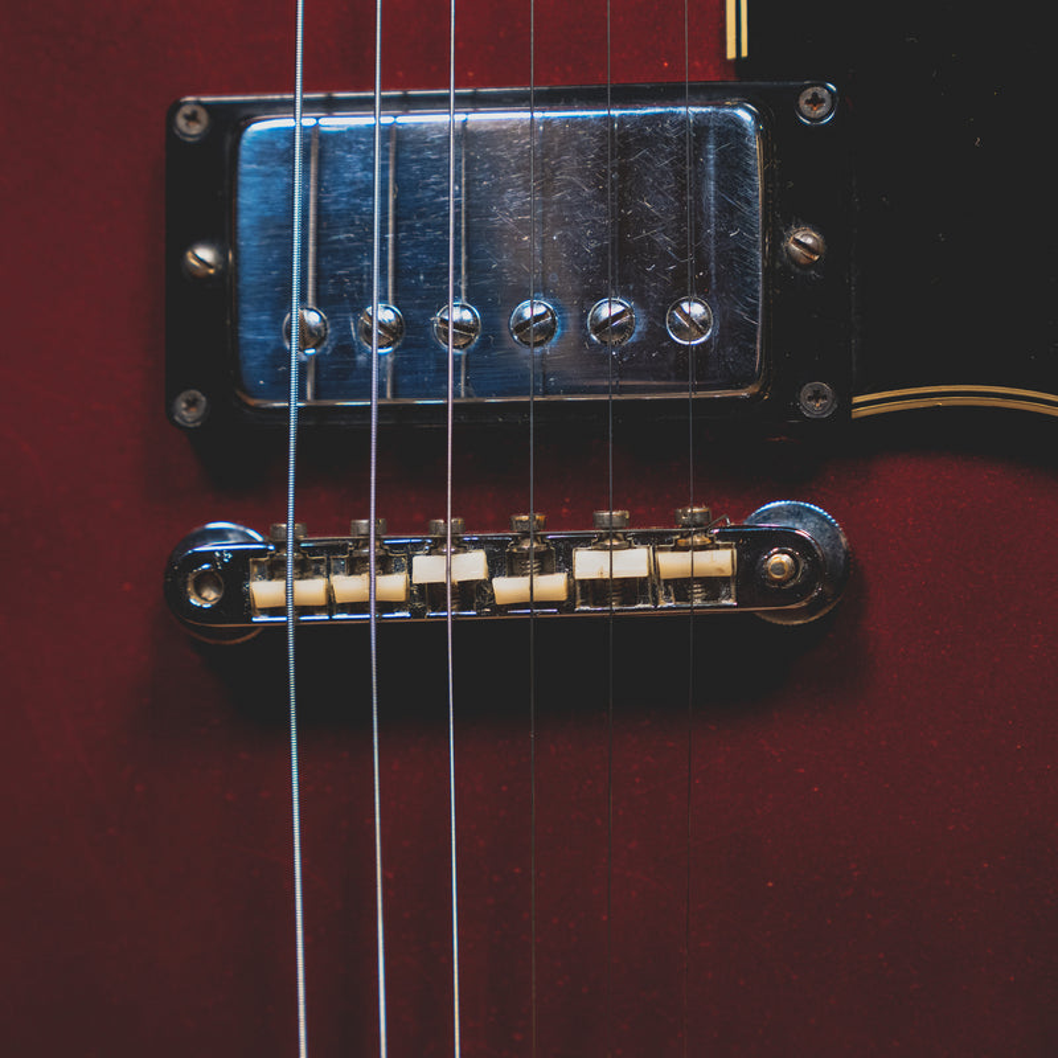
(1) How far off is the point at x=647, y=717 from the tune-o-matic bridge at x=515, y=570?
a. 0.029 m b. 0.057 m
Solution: a. 0.029 m
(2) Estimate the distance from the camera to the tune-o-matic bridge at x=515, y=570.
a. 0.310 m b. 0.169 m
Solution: b. 0.169 m
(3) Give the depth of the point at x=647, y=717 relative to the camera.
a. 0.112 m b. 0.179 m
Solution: b. 0.179 m
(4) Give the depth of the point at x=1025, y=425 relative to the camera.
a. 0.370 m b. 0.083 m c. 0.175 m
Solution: c. 0.175 m
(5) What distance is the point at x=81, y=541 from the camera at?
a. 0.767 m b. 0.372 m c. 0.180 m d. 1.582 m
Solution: c. 0.180 m
